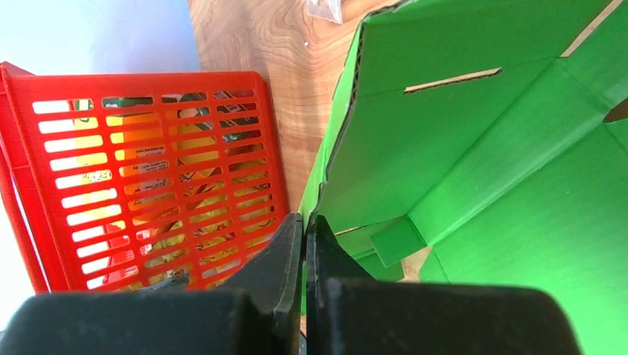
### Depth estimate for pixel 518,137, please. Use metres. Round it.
That's 0.14 m.

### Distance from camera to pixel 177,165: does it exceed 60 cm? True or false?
False

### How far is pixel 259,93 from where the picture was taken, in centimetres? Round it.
39 cm.

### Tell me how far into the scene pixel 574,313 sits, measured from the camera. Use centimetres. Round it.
It's 14 cm away.

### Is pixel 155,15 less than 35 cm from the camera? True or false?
False

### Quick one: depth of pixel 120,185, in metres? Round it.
The depth is 0.33 m.

